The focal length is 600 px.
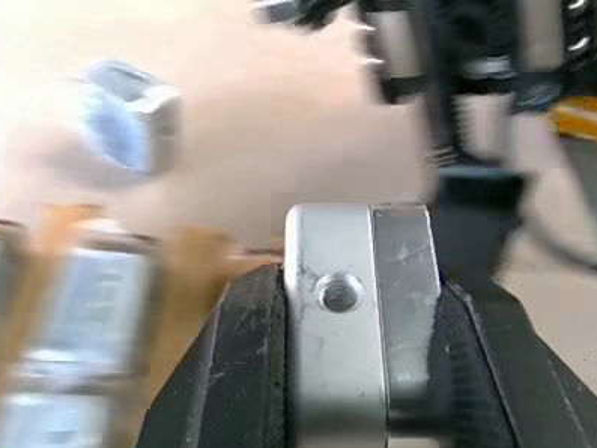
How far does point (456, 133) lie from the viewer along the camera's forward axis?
15.6 cm

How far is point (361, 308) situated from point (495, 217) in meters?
0.091

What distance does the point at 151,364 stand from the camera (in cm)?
16.9

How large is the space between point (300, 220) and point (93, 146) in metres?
0.196

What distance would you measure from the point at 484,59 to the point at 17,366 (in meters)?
0.145

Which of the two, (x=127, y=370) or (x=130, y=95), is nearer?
(x=127, y=370)

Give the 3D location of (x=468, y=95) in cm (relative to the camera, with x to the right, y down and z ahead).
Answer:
(4.4, -3.3, 15.5)

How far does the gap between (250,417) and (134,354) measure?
111 millimetres

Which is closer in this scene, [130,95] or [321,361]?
[321,361]

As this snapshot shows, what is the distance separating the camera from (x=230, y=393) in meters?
0.064

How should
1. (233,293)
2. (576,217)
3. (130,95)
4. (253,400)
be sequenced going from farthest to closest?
(576,217) > (130,95) > (233,293) > (253,400)

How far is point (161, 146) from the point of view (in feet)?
0.840

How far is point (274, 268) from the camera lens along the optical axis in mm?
92

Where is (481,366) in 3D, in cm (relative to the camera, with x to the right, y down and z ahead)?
(2.1, 1.6, 6.7)

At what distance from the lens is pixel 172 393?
6.6cm

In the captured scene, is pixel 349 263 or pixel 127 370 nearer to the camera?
pixel 349 263

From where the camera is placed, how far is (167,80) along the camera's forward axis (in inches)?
12.01

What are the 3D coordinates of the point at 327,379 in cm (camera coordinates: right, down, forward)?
(0.4, 2.0, 7.5)

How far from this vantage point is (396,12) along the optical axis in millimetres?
143

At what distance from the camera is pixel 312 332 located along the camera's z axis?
0.080m

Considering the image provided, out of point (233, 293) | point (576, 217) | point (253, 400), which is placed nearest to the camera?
point (253, 400)

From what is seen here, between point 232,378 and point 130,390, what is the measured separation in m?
0.104

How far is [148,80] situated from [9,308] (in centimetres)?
11.5
